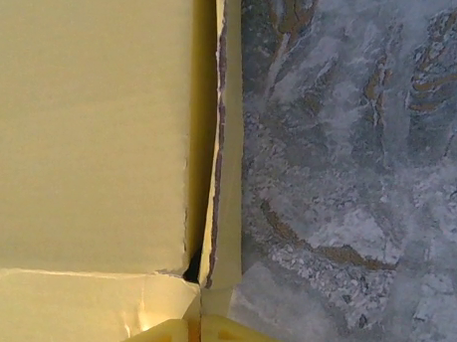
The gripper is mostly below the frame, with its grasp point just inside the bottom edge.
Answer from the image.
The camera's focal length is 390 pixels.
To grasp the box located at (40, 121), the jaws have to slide left.
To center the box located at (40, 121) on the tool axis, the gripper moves 4.8 cm left and 4.0 cm up.
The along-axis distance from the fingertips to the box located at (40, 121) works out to 4.9 cm.
